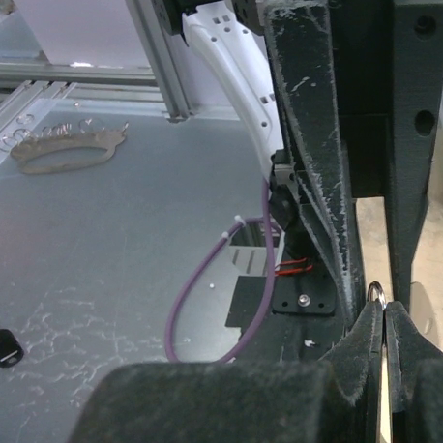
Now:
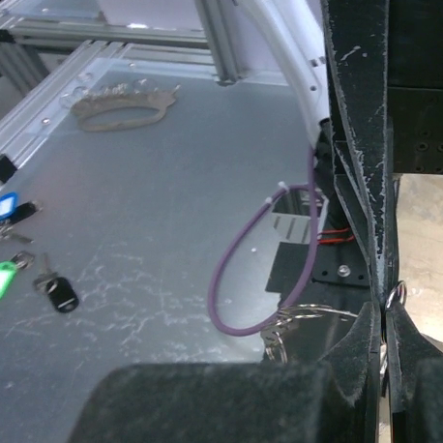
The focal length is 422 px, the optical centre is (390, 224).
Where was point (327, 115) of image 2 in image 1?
[280, 147]
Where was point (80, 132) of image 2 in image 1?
[21, 176]
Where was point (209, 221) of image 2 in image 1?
[164, 259]
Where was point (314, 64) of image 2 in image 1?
[265, 101]
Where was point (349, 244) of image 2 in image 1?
[308, 273]
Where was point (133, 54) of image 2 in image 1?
[78, 94]
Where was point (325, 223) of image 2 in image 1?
[283, 254]
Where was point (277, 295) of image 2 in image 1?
[237, 330]
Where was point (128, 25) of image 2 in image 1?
[71, 64]
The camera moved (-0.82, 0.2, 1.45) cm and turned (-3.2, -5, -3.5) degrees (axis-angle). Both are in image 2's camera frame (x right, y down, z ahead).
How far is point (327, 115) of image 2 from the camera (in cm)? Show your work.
Match in image 1: (280, 147)
Lens distortion: small
Without the rotation = (280, 147) rotated by (3.2, 5, 3.5) degrees = (323, 119)
Disparity in x = 323 - 327 = -4 px, too small to triangulate
Estimated depth ≈ 40.2 cm
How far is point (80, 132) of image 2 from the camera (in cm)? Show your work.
Match in image 1: (21, 176)
Lens distortion: too large to triangulate
Estimated depth ≈ 60.7 cm
